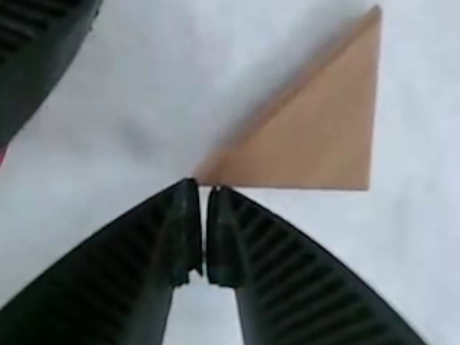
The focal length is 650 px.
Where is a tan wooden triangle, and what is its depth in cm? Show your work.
Position in the image: (315, 129)
Edges: (283, 88), (369, 183)
Apparent size = sqrt((369 - 283)^2 + (183 - 88)^2) = 128 px
Actual size: about 2.7 cm
Distance from the camera = focal length * actual size / apparent size = 650 * 2.7 / 128 = 13.7 cm
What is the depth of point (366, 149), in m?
0.136
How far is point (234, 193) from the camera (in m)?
0.128
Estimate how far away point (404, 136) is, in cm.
14.5
